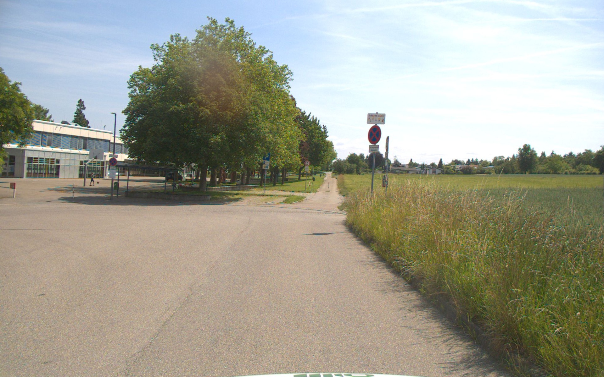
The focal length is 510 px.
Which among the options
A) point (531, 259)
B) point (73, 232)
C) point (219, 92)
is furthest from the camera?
point (219, 92)

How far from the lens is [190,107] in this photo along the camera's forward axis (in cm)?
3545

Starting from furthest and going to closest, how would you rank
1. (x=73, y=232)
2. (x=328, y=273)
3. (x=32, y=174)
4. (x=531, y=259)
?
1. (x=32, y=174)
2. (x=73, y=232)
3. (x=328, y=273)
4. (x=531, y=259)

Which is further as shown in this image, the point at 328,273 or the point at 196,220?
the point at 196,220

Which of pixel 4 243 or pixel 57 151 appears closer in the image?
pixel 4 243

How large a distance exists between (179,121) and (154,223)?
746 inches

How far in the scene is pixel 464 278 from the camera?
5.66 m

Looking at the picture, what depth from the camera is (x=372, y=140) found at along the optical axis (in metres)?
16.4

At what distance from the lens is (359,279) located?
820 cm

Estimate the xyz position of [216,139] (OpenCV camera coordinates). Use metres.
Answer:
(-6.17, -3.01, 34.80)

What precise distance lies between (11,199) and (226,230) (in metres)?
25.1

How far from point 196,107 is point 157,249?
25857 mm

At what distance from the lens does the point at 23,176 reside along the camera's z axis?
6724cm

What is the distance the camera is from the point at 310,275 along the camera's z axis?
8483mm

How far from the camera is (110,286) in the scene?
7.49m

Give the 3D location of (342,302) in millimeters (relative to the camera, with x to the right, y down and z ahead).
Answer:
(453, 1442, 6557)

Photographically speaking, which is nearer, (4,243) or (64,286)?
(64,286)

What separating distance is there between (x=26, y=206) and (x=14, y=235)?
18.5m

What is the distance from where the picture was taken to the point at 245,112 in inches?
1436

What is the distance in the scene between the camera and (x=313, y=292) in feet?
23.5

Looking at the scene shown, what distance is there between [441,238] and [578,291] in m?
3.36

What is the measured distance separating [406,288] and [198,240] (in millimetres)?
7342

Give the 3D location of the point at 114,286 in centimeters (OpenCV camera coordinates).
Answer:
(-284, 142, 749)
